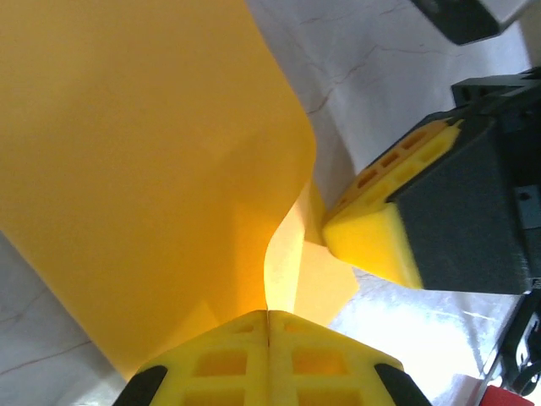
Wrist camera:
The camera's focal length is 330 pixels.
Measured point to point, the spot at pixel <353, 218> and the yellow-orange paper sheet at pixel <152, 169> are 7.2 cm apart.
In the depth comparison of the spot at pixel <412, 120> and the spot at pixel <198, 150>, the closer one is the spot at pixel <198, 150>.
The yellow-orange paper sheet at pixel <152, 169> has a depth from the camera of 9.8 cm.
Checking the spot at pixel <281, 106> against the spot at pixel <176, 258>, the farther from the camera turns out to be the spot at pixel <281, 106>.
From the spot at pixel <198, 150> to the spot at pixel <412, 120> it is 12.9 cm.
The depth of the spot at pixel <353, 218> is 12.2 cm.
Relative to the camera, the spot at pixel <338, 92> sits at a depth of 14.5 cm.
